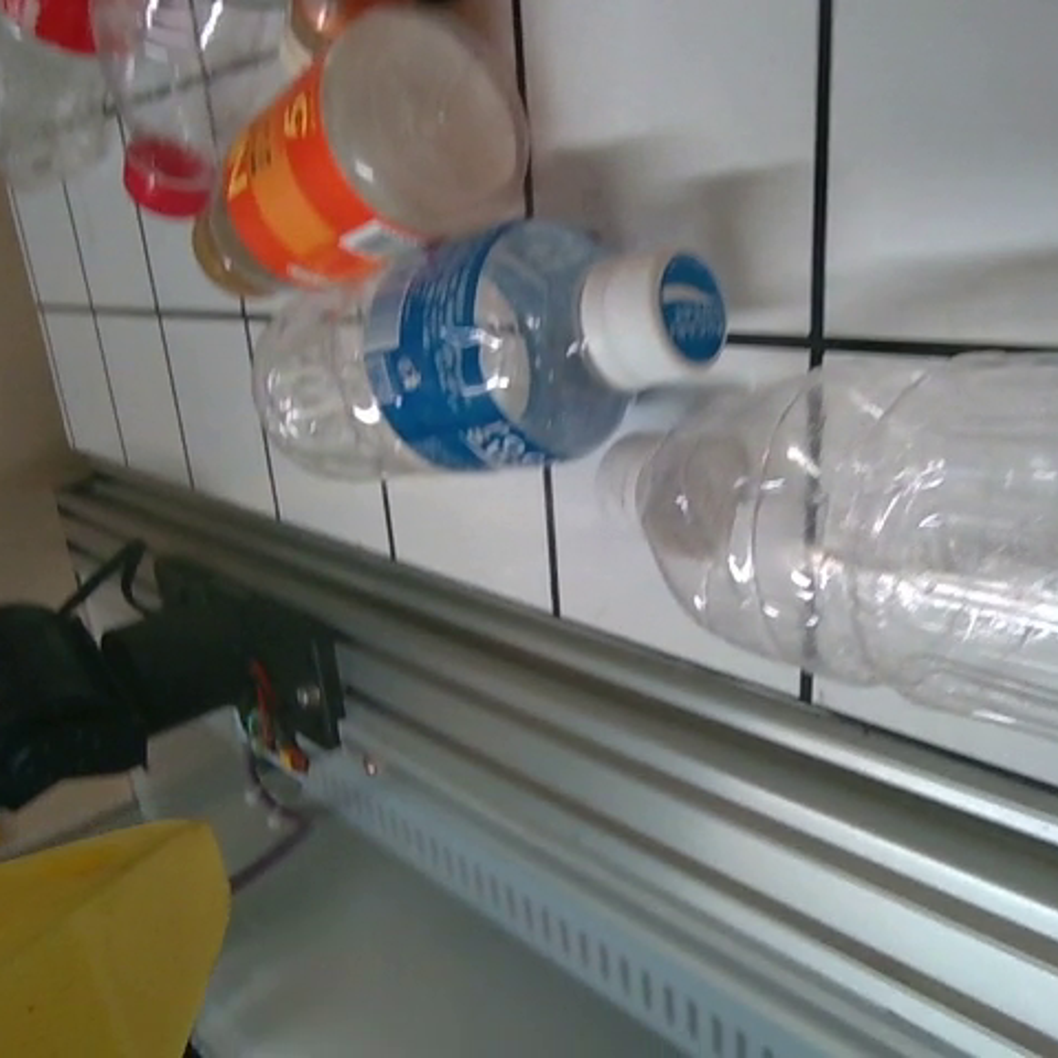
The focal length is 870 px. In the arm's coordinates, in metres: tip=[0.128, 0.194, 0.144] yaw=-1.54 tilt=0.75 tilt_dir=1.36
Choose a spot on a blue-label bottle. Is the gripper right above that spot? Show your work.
Blue-label bottle: at (463, 353)
Spot straight below the gripper: (1030, 575)
Error right in the picture ≈ -0.118 m
Error up in the picture ≈ 0.043 m
Picture right, in the arm's axes = (cos(yaw), sin(yaw)) = (cos(-1.54), sin(-1.54)) = (0.031, -1.000)
Picture up, in the arm's axes = (-sin(yaw), cos(yaw)) = (1.000, 0.031)
Move = error right × picture right + error up × picture up = -0.118 × (0.031, -1.000) + 0.043 × (1.000, 0.031) = (0.039, 0.119) m
Target = tip + move = (0.128, 0.194) + (0.039, 0.119) = (0.167, 0.313) m
Length of the move = √(0.039² + 0.119²) = 0.125 m
Lined up (within 0.02 m)? 0.125 ≥ 0.02, so no
